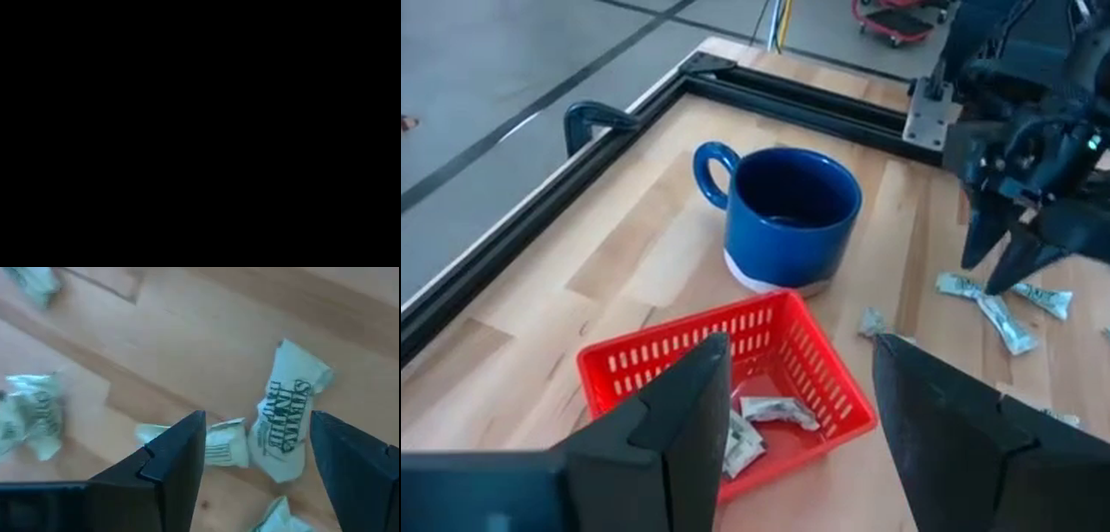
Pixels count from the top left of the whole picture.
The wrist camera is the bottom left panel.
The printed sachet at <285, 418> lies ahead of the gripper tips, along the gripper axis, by 0.6 centimetres.
